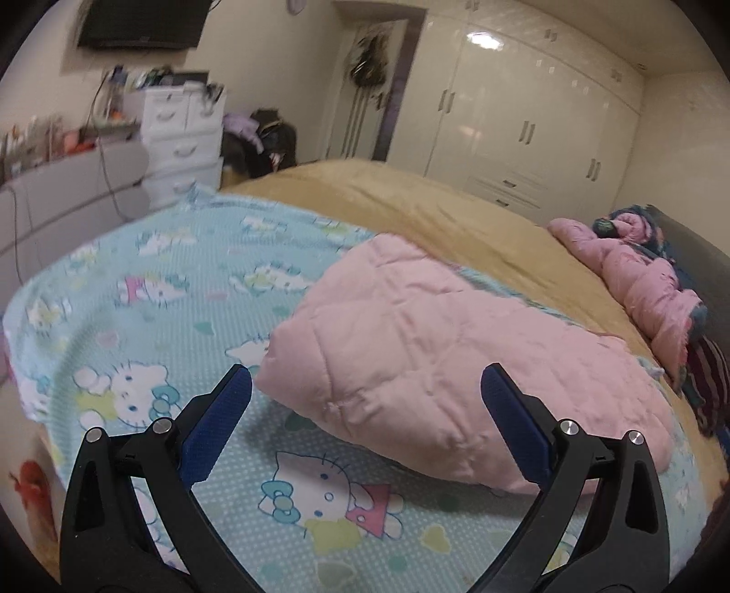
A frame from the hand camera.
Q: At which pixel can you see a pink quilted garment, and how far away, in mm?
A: (438,361), 232 mm
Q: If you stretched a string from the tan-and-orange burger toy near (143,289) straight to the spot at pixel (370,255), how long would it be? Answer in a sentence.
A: No tan-and-orange burger toy in view, so I can't say.
